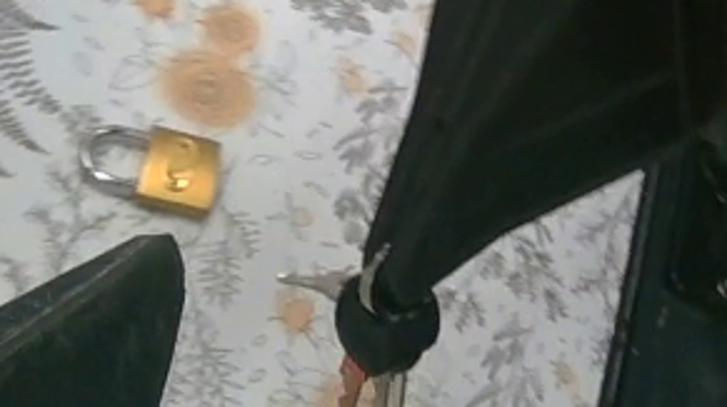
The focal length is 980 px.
To tow the brass padlock closer to the centre of the photo, which side of it should the rope be tied to, right or left?
Right
To centre the brass padlock in a zoomed-in view, which direction should the image itself be dragged, left or right?
Right
